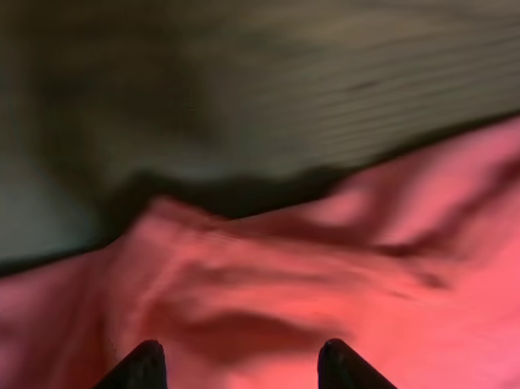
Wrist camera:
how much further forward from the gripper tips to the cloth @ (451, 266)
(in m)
0.079

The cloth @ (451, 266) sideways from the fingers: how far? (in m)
right: 0.094

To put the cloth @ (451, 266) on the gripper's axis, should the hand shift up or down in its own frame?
down

